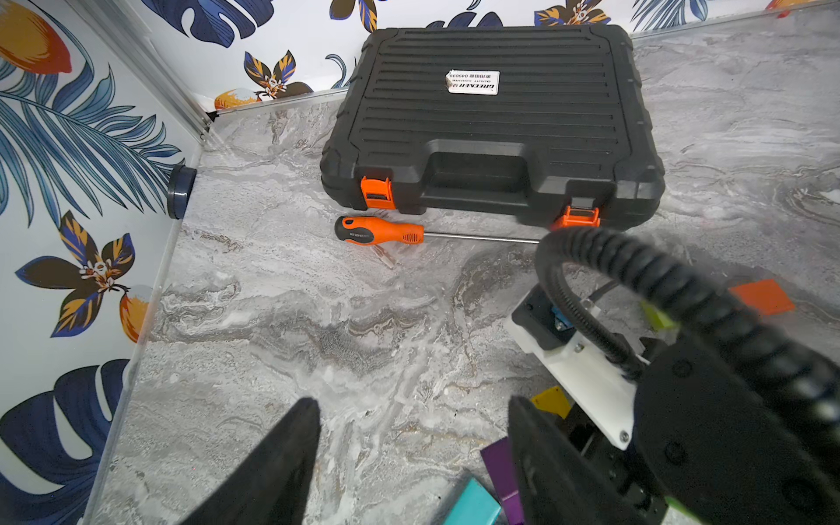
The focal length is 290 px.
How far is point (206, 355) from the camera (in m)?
0.338
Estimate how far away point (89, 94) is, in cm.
37.8
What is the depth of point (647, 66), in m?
0.459
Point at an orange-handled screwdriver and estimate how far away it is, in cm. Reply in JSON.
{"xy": [380, 231], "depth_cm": 35.4}
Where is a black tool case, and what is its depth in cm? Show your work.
Location: (491, 127)
Edges: (336, 120), (652, 128)
Size in the image = √((652 − 336)² + (128 − 120)²) = 316 px
Physical size ≈ 35.7 cm
Depth = focal length × physical size ÷ size in the image = 290 × 35.7 ÷ 316 = 32.8 cm
